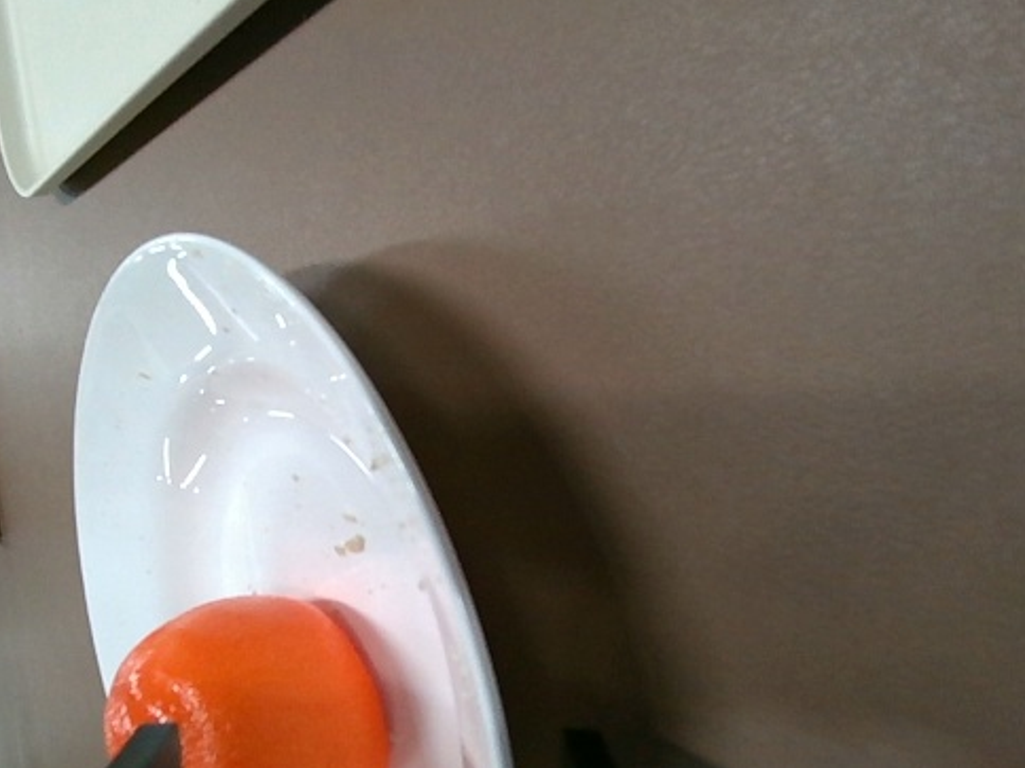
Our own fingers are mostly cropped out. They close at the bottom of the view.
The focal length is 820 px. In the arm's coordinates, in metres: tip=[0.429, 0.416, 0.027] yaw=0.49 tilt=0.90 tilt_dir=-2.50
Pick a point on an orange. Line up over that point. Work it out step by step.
Orange: at (265, 686)
Going straight down, the gripper lands at: (502, 701)
Error right in the image ≈ -0.042 m
Error up in the image ≈ 0.001 m
Image right, in the arm's axes = (cos(yaw), sin(yaw)) = (cos(0.49), sin(0.49)) = (0.882, 0.471)
Image up, in the arm's axes = (-sin(yaw), cos(yaw)) = (-0.471, 0.882)
Move = error right × image right + error up × image up = -0.042 × (0.882, 0.471) + 0.001 × (-0.471, 0.882) = (-0.038, -0.019) m
Target = tip + move = (0.429, 0.416) + (-0.038, -0.019) = (0.391, 0.397) m
Distance to move = √((-0.038)² + (-0.019)²) = 0.042 m
Lined up before the move (within 0.02 m)? 0.042 ≥ 0.02, so no
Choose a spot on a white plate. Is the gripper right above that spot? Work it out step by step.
White plate: at (246, 468)
Going straight down, the gripper lands at: (502, 701)
Error right in the image ≈ -0.103 m
Error up in the image ≈ 0.037 m
Image right, in the arm's axes = (cos(yaw), sin(yaw)) = (cos(0.49), sin(0.49)) = (0.882, 0.471)
Image up, in the arm's axes = (-sin(yaw), cos(yaw)) = (-0.471, 0.882)
Move = error right × image right + error up × image up = -0.103 × (0.882, 0.471) + 0.037 × (-0.471, 0.882) = (-0.108, -0.016) m
Target = tip + move = (0.429, 0.416) + (-0.108, -0.016) = (0.321, 0.400) m
Distance to move = √((-0.108)² + (-0.016)²) = 0.109 m
Lined up (within 0.02 m)? 0.109 ≥ 0.02, so no
